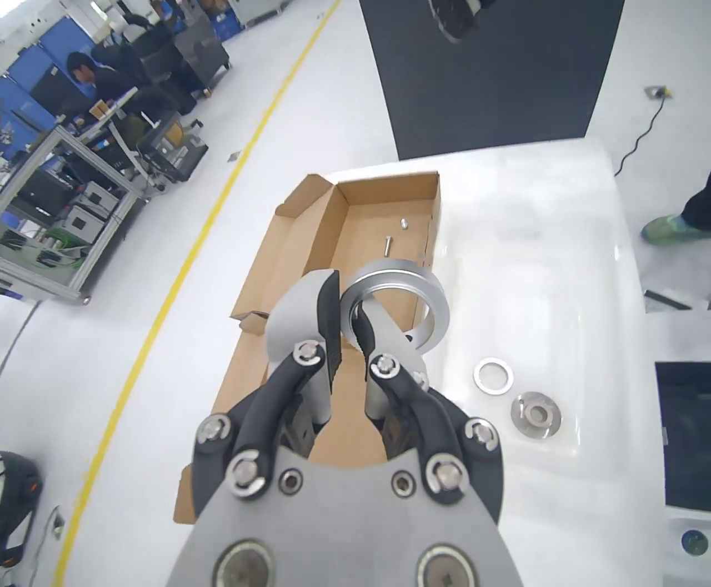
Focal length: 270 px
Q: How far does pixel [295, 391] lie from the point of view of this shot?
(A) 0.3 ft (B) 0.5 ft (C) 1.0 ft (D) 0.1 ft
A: A
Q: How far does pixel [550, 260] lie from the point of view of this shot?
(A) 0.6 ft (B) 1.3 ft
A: B
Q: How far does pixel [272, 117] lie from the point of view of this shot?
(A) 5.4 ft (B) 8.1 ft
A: B
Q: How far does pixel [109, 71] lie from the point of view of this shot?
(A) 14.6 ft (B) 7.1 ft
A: B
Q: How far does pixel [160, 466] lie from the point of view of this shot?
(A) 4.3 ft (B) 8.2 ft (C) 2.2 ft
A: A
